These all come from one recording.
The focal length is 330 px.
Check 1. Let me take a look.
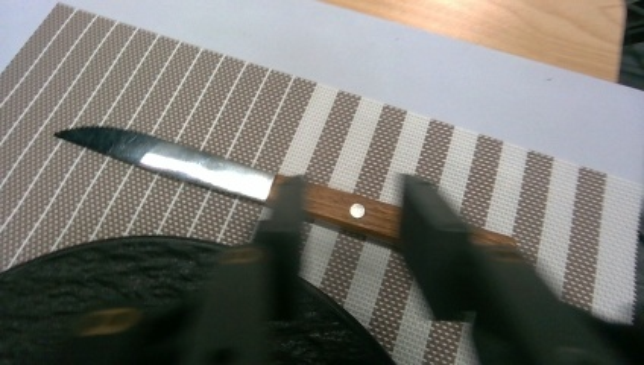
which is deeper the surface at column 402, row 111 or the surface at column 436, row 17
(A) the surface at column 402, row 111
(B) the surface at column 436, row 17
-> (B)
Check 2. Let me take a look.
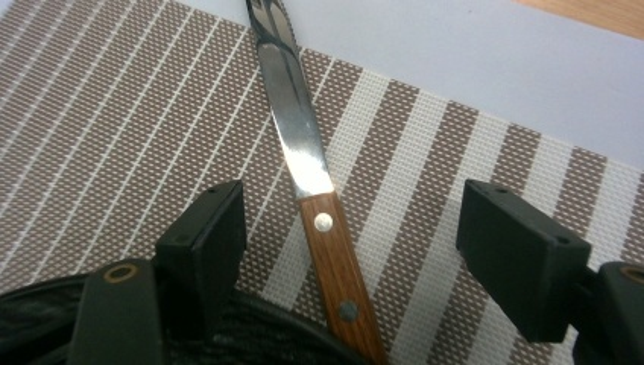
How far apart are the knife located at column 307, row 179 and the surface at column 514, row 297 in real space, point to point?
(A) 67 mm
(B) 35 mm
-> (A)
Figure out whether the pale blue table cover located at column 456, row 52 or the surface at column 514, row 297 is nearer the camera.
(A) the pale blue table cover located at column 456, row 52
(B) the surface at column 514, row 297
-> (B)
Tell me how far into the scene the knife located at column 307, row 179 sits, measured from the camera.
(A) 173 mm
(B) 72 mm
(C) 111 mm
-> (C)
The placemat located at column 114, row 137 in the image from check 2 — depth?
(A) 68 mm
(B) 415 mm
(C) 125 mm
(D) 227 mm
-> (C)
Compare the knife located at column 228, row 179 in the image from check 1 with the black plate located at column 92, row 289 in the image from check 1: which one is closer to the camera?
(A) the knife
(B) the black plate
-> (B)
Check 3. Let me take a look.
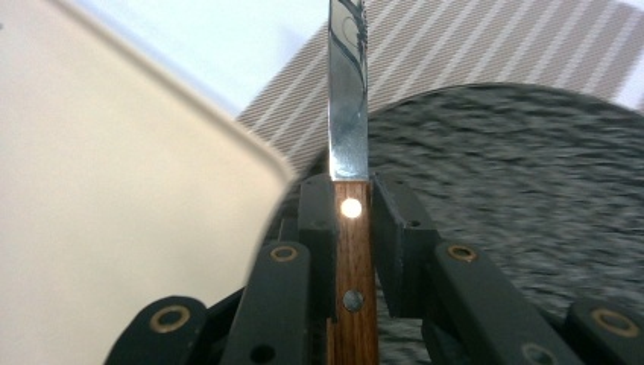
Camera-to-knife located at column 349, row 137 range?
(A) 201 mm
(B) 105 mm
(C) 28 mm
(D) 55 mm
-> (B)
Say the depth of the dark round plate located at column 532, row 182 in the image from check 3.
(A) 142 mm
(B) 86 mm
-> (A)
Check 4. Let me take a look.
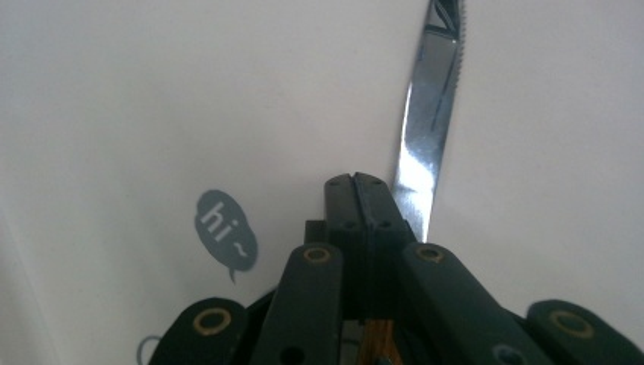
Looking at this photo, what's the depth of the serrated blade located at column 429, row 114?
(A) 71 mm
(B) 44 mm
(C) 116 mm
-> (C)
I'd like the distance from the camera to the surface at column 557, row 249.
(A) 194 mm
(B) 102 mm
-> (B)
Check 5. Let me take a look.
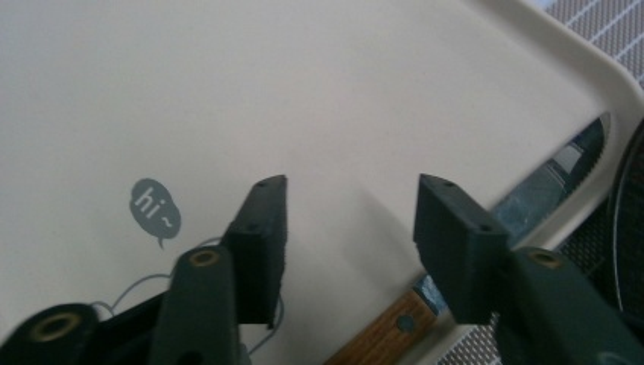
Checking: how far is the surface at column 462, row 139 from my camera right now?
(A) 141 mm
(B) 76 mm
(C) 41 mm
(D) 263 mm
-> (A)
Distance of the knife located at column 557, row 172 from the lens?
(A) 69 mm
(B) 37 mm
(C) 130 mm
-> (C)
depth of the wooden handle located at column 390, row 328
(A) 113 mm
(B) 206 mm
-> (A)
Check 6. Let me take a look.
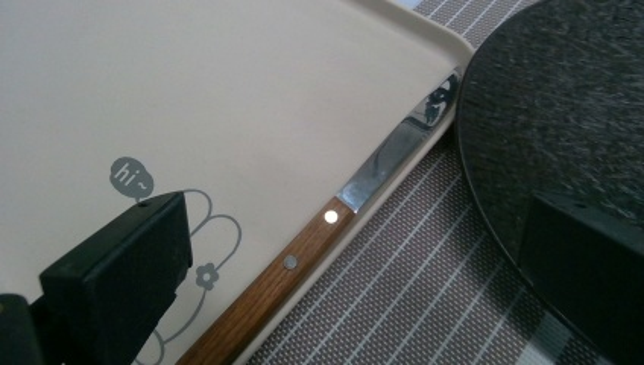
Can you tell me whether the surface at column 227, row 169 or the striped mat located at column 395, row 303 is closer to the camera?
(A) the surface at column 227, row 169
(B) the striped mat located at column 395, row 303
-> (B)
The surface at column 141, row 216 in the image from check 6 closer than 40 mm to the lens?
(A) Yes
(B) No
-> (B)
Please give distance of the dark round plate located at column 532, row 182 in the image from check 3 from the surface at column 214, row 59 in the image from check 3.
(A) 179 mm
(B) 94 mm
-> (A)
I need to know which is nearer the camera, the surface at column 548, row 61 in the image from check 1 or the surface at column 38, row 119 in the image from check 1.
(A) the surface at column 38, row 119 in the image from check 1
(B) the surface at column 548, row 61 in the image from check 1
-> (A)
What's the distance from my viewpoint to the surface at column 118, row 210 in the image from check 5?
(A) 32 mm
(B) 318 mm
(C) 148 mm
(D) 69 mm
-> (C)
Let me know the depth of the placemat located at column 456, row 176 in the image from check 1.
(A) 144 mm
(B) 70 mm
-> (A)
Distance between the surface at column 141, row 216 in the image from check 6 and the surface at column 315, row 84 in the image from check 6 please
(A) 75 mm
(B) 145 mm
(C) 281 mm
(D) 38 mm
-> (B)
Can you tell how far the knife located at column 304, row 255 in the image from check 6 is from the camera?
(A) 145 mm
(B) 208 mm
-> (A)
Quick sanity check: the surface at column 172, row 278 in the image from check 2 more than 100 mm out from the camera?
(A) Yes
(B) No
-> (B)
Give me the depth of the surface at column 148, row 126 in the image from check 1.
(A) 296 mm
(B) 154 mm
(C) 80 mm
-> (B)
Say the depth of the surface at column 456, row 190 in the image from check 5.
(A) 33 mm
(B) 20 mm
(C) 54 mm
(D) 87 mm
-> (D)
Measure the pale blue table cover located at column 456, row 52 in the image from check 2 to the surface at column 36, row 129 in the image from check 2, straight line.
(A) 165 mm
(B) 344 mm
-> (A)
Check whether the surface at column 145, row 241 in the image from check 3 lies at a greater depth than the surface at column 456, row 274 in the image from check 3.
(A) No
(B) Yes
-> (B)
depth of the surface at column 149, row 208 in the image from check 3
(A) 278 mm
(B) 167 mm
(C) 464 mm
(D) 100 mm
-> (B)
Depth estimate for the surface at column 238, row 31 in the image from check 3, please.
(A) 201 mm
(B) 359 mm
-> (A)
